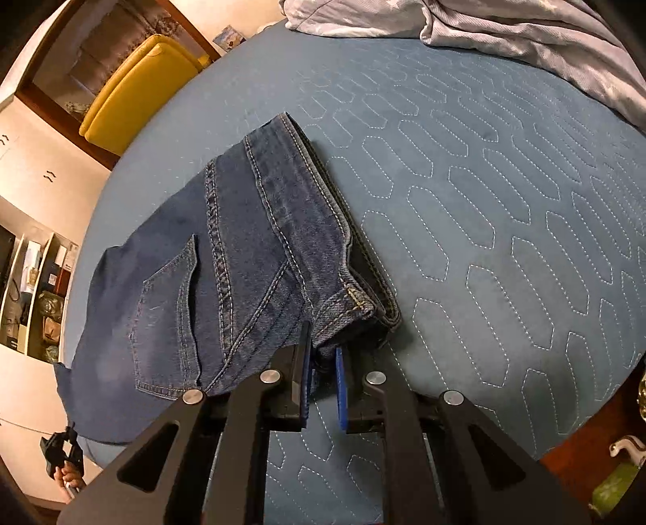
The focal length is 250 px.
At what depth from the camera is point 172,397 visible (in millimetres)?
159

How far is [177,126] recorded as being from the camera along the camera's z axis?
0.51 meters

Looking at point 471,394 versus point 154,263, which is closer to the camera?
point 471,394

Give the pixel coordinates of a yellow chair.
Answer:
(133, 89)

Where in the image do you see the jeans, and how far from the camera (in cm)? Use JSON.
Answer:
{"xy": [258, 250], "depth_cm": 15.5}

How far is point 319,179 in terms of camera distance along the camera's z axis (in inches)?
5.87

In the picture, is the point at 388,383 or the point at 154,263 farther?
the point at 154,263

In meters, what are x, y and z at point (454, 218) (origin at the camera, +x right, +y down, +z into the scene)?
(0.078, -0.030, 0.136)

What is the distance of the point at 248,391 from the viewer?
69 millimetres

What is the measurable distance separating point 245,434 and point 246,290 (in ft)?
0.35

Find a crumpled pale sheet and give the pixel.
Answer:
[484,28]

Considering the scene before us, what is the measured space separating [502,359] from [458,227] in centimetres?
8.0

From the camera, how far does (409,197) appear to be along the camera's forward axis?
0.15m

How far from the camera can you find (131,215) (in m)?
0.40

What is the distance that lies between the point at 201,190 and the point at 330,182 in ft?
0.39

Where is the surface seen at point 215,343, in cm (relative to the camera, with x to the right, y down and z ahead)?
(-7.4, 5.1, 15.2)

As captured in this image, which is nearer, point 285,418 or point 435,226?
point 285,418

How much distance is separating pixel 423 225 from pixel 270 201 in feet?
0.33

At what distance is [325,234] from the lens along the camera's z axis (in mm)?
134

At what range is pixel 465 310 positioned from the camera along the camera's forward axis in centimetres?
11.6
